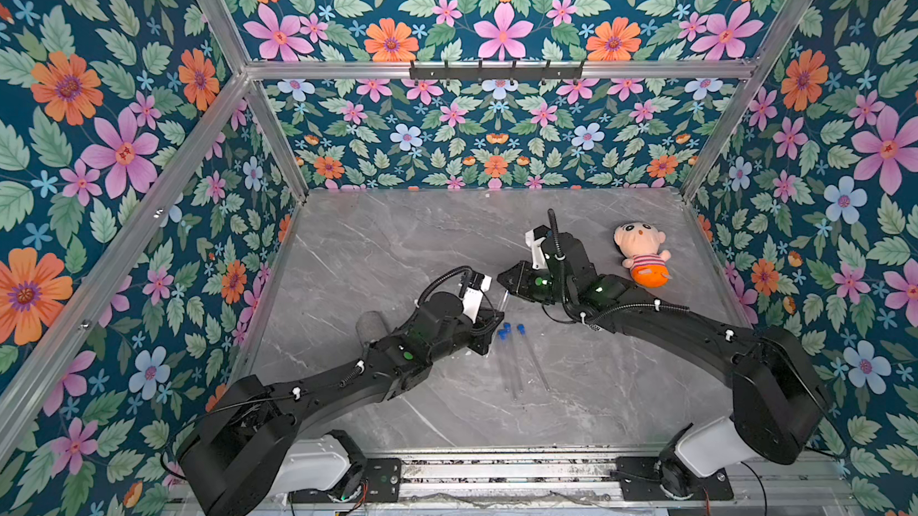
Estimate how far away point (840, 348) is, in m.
0.767
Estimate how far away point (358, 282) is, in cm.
103.4
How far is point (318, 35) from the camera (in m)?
0.902
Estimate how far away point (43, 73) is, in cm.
53.8
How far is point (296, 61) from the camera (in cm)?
94.6
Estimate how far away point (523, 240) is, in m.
1.111
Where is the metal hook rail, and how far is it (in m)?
(446, 73), 0.939 m
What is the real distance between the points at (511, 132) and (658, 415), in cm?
75.7
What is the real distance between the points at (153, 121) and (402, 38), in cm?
50.5
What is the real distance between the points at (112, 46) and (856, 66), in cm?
125.4
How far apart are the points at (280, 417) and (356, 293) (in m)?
0.584
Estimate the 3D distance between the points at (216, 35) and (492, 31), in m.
0.596
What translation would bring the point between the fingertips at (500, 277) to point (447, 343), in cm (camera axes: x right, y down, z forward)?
-10.0, 9.1, -16.0
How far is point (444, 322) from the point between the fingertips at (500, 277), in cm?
24.2
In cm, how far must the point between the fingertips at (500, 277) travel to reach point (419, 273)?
28.5
